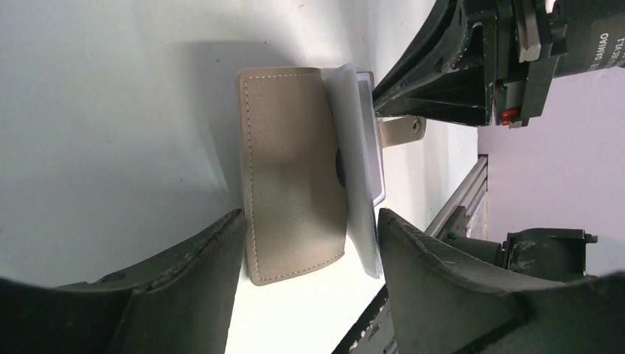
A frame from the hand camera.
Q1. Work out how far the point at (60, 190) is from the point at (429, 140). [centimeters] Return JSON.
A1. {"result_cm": 34.2}

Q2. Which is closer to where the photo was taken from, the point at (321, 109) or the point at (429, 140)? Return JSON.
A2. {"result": "point at (321, 109)"}

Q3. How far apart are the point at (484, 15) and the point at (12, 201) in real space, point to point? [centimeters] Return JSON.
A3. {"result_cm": 17.6}

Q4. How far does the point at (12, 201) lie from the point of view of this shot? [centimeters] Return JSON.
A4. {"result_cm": 8.9}

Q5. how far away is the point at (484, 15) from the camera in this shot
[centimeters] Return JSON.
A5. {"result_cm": 12.8}

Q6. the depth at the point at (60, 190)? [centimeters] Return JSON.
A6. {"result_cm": 9.7}

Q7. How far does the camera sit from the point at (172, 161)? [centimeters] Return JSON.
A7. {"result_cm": 12.5}

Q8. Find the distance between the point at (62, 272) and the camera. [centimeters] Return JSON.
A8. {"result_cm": 9.9}

